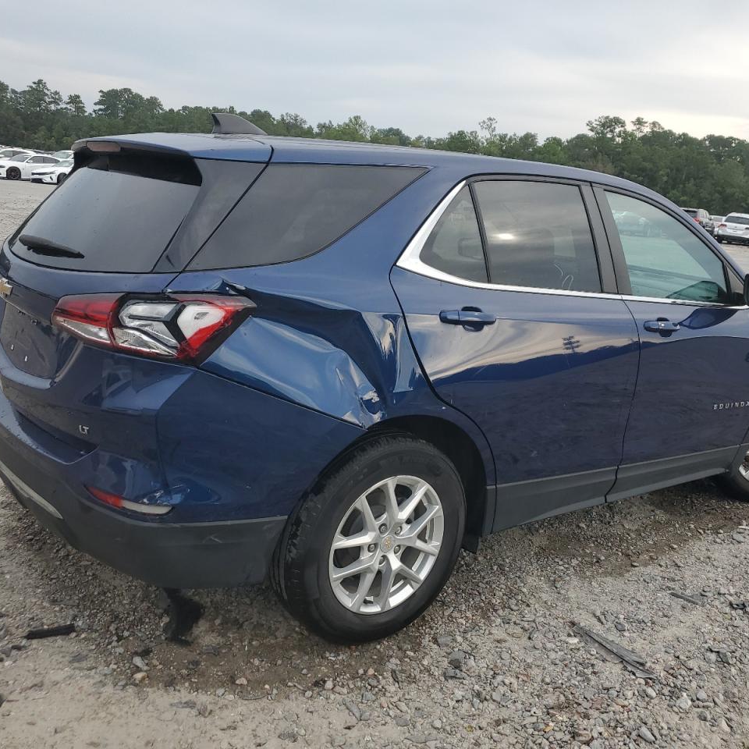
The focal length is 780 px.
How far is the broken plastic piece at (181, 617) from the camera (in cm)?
300.8
